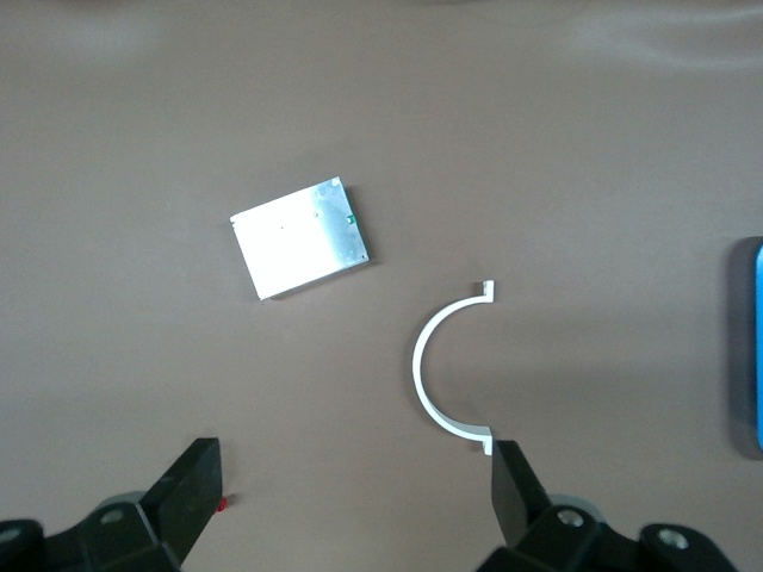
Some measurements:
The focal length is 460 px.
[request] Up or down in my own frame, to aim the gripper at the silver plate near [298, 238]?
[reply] Up
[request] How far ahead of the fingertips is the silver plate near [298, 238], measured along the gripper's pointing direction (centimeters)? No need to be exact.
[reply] ~36 cm
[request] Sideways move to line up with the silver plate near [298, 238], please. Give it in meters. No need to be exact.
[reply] Left by 0.09 m
